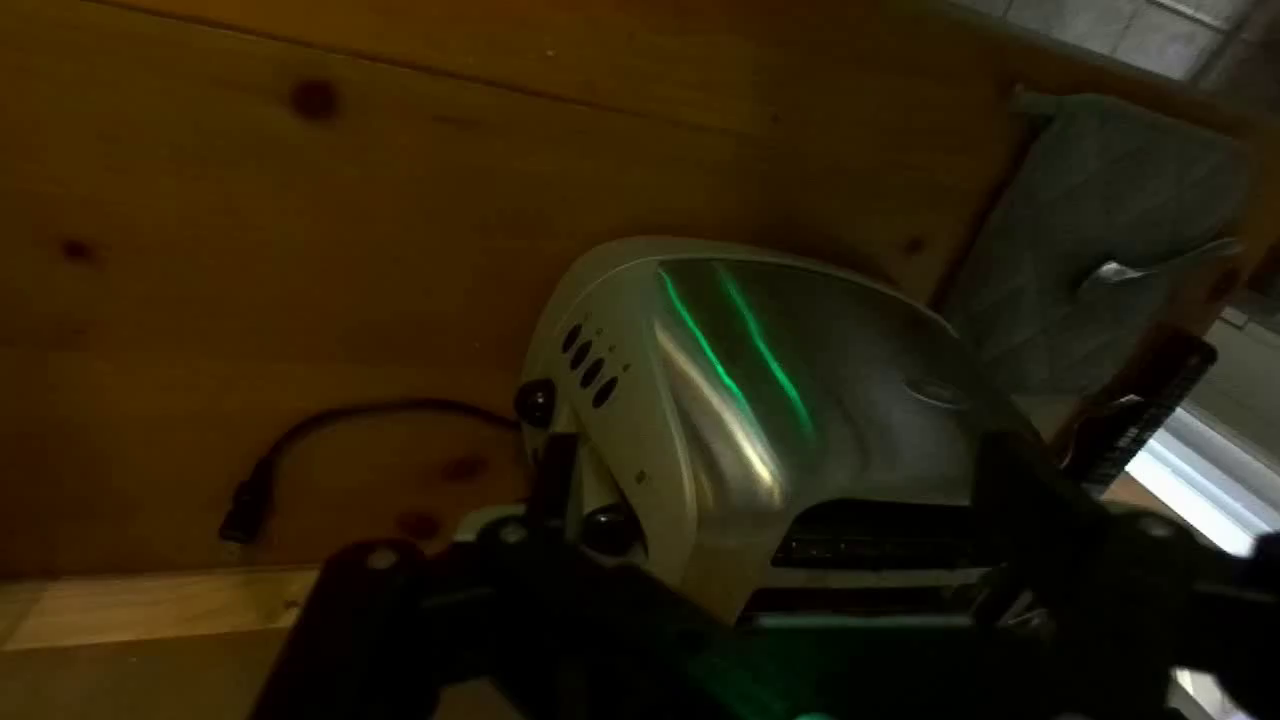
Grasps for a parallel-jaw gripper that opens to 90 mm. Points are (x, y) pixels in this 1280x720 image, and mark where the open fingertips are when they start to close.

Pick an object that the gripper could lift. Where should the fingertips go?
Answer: [[211, 491], [287, 508]]

